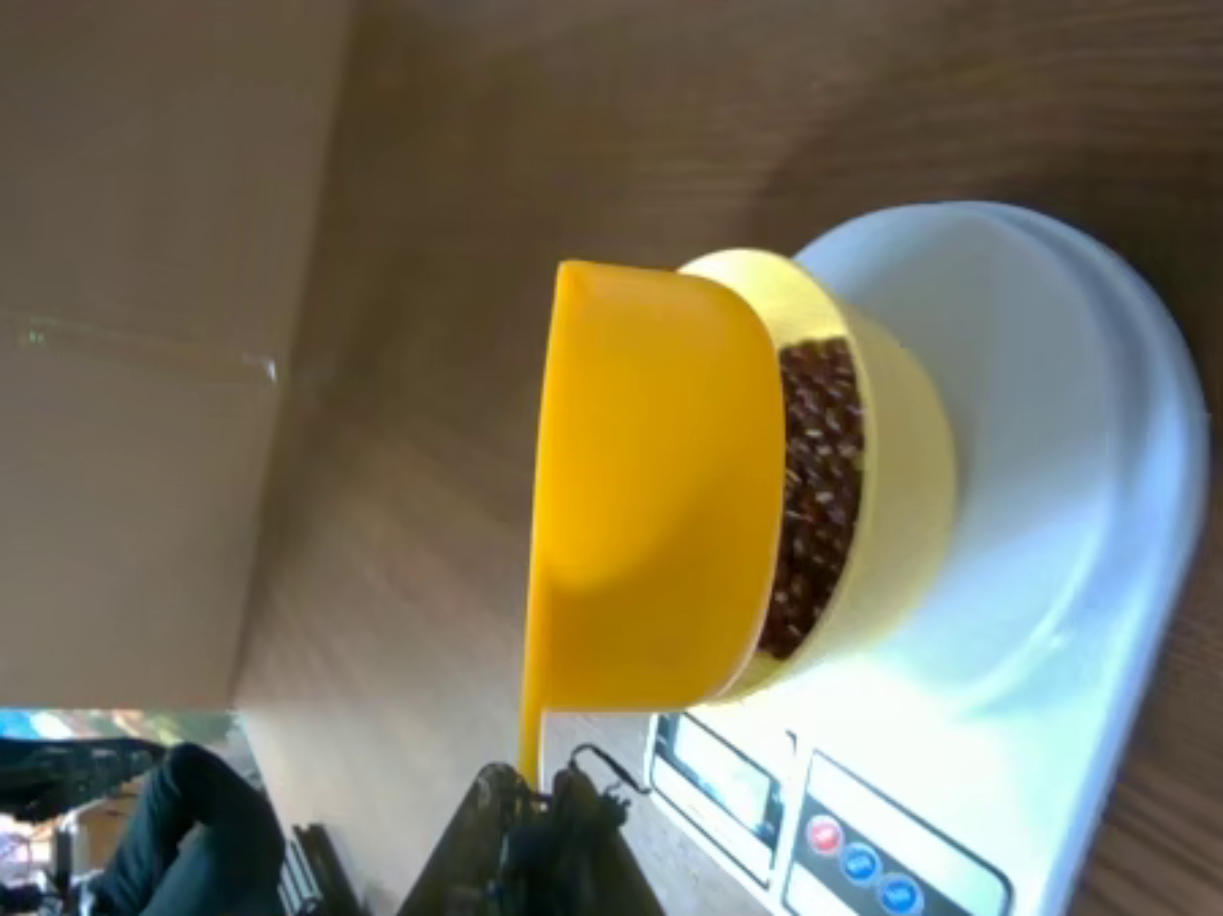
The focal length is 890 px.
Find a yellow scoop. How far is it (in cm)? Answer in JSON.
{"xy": [656, 474], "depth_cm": 10.1}
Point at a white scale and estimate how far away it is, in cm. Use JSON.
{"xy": [887, 792], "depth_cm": 24.2}
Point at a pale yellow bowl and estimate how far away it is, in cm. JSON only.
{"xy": [906, 517], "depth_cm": 19.4}
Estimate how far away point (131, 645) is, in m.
0.970
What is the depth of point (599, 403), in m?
0.101
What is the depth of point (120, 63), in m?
0.810
